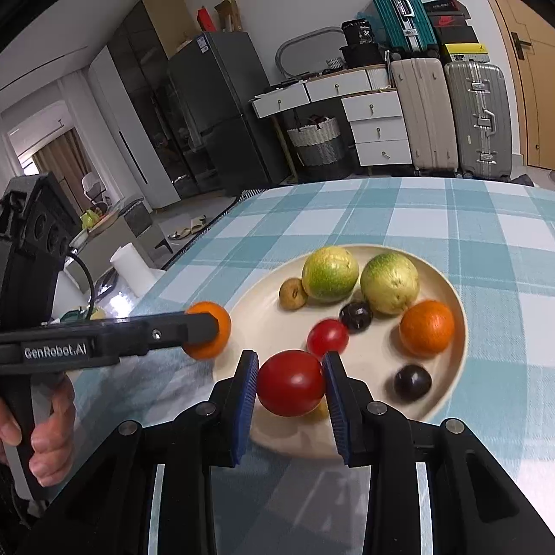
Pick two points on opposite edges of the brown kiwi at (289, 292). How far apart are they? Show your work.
Real size: about 2.8 cm
Edge pixels: (284, 281), (297, 309)
Size in the image = sqrt((297 - 284)^2 + (309 - 281)^2) = 31 px
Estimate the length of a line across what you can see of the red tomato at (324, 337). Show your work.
Real size: about 3.1 cm
Edge pixels: (306, 342), (348, 332)
Size in the image = sqrt((348 - 306)^2 + (342 - 332)^2) = 43 px
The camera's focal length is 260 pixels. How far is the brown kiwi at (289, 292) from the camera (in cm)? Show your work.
Depth = focal length * real size / size in the image = 260 * 2.8 / 31 = 23.5 cm
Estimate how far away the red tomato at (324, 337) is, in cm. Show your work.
Depth = focal length * real size / size in the image = 260 * 3.1 / 43 = 18.7 cm
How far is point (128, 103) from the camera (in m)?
1.824
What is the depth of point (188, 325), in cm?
14.9
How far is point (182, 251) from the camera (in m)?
1.657
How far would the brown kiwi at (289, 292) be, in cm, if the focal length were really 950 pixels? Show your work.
Depth = focal length * real size / size in the image = 950 * 2.8 / 31 = 85.8 cm
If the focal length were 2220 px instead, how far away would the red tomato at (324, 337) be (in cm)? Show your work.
Depth = focal length * real size / size in the image = 2220 * 3.1 / 43 = 160.0 cm
